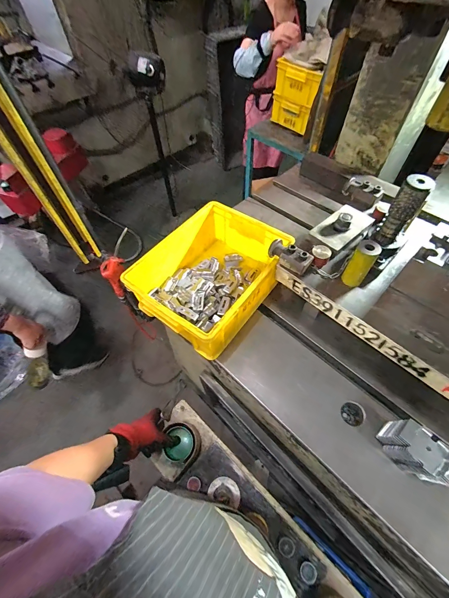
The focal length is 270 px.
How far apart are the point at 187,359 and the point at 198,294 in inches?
31.50

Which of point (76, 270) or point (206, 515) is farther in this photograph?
point (76, 270)

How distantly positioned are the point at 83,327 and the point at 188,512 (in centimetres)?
150.2

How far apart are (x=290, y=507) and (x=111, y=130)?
7.764 ft

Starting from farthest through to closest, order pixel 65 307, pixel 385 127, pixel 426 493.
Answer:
pixel 65 307 → pixel 385 127 → pixel 426 493

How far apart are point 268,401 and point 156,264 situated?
41.5 cm

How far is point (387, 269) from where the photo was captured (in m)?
0.57

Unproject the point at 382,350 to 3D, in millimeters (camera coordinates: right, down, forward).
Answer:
(307, 100, 517)

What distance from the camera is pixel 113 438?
489 millimetres

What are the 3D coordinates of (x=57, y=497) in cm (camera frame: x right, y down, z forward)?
(-18.5, 22.0, 29.6)

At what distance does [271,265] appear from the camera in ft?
1.95

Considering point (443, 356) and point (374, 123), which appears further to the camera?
point (374, 123)

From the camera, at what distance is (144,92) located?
155.3 cm

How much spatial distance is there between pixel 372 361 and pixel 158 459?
1.765 feet

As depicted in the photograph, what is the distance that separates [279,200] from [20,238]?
1.31 metres

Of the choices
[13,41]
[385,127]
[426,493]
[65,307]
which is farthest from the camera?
[13,41]

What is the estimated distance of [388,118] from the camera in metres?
0.78

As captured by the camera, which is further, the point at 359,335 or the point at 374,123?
the point at 374,123

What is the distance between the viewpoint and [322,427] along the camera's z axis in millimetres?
555

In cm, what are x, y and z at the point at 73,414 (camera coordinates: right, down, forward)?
(-87.5, 67.1, 154.9)

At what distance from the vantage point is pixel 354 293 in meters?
0.54

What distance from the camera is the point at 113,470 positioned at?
50.1 centimetres

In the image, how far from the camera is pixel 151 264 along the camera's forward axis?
0.64m
